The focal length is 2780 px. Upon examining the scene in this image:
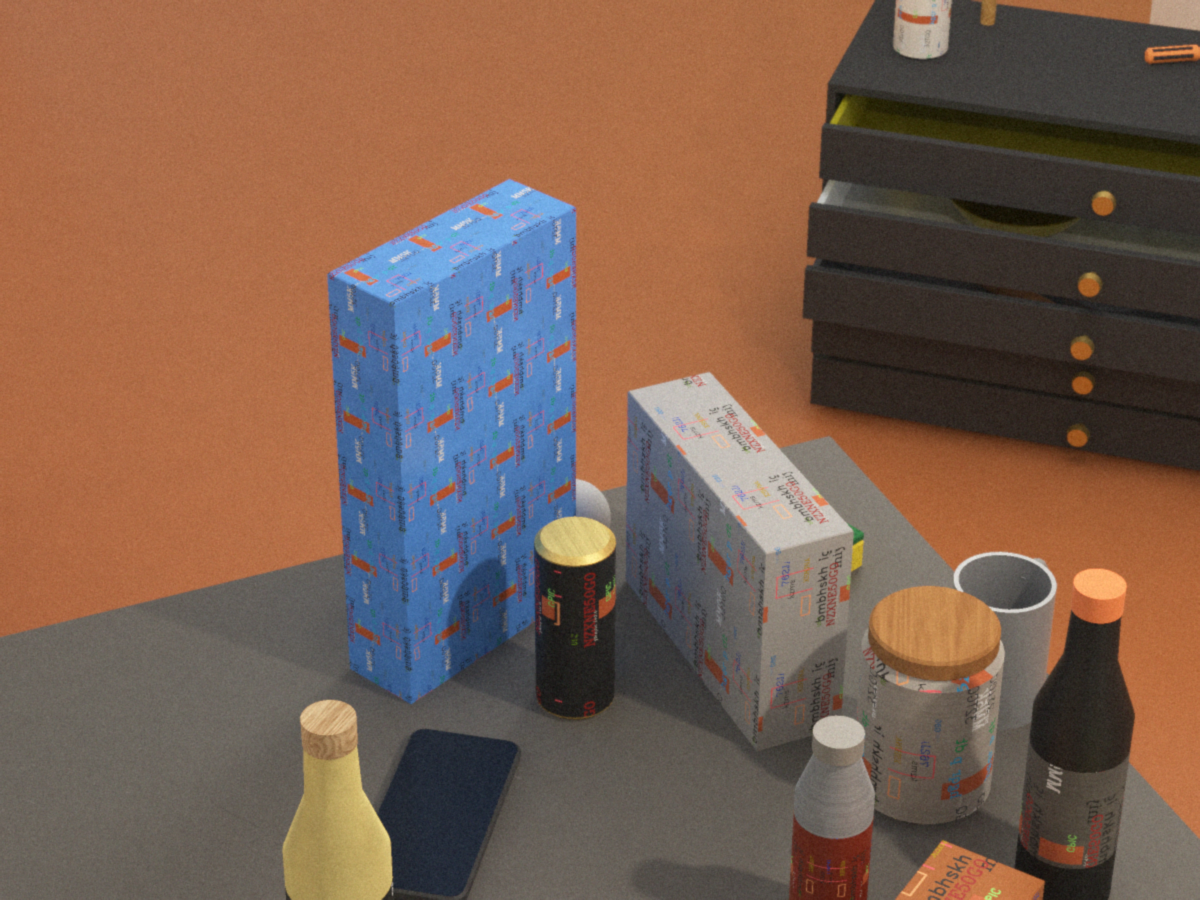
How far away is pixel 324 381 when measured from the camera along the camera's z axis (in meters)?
3.546

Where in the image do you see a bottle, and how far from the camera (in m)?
[833,816], 1.619 m

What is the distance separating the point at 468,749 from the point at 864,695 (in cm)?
26.6

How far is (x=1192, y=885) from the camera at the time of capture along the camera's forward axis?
5.667 feet

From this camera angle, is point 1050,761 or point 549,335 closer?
point 1050,761

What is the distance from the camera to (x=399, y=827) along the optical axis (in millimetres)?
1757

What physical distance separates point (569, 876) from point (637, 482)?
0.313 meters

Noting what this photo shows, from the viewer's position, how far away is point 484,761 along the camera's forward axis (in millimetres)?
1811

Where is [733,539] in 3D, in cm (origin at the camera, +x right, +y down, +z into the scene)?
(8.6, 5.7, 178.8)

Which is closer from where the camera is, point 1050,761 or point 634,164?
point 1050,761

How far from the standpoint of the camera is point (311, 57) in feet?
14.231

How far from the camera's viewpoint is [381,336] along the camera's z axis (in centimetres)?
172.2

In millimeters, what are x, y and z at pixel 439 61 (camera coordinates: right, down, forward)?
(-250, -604, 4327)

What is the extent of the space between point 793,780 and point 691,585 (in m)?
0.154

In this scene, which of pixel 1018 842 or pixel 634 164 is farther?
pixel 634 164

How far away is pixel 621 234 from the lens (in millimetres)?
3870

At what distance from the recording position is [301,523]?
3283 mm

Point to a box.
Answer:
(737, 558)

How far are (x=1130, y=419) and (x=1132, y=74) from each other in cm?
41.4
